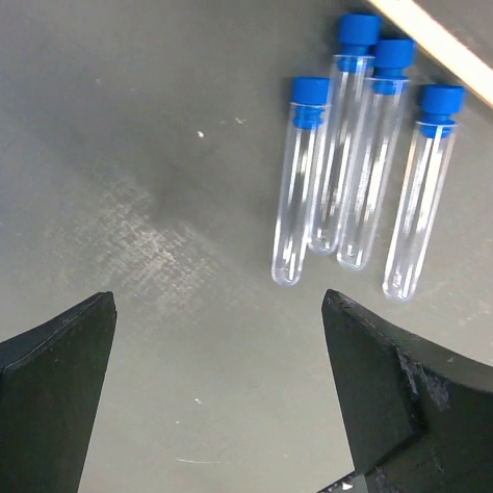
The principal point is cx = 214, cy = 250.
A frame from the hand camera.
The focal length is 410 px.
### The camera defines the axes x forward, y left, z up. What's the position of the blue-capped tube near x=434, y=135 relative to it in millimetres?
(145, -79, 41)

